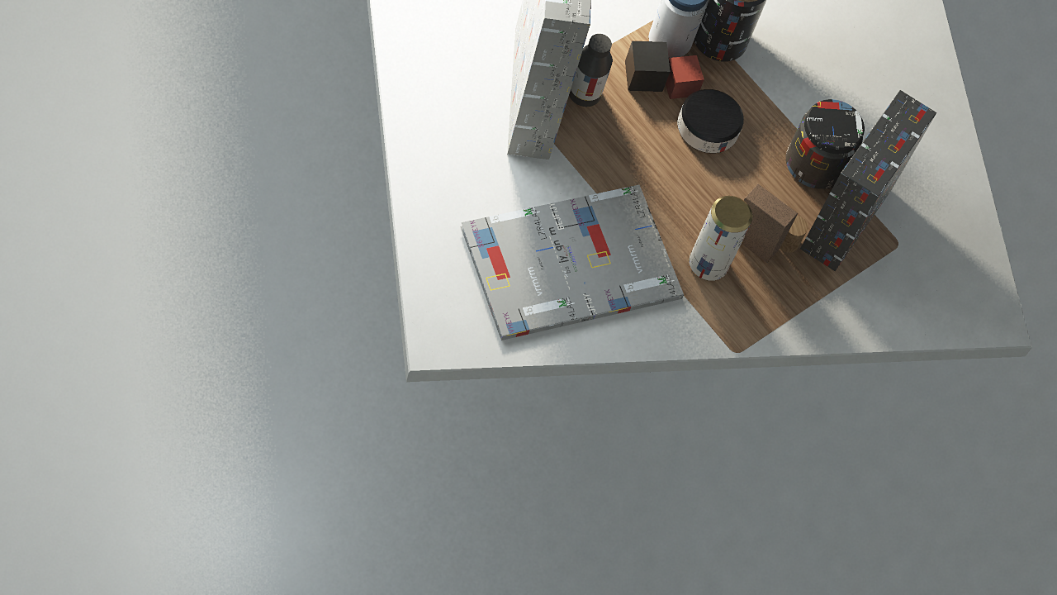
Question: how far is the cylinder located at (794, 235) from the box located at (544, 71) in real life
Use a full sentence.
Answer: The box located at (544, 71) and the cylinder located at (794, 235) sit about 1.3 feet from each other.

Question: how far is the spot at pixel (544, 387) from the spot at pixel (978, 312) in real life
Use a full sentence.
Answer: The spot at pixel (978, 312) and the spot at pixel (544, 387) sit about 3.0 feet from each other.

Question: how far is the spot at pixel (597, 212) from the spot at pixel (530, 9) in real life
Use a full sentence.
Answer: The spot at pixel (530, 9) and the spot at pixel (597, 212) sit about 0.9 feet from each other.

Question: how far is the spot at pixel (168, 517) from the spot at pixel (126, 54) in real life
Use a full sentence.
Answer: The spot at pixel (126, 54) and the spot at pixel (168, 517) sit about 2.8 feet from each other.

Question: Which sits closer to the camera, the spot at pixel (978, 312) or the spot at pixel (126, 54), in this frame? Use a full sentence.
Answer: The spot at pixel (978, 312) and the spot at pixel (126, 54) differ in depth, and the closer of them is the spot at pixel (978, 312).

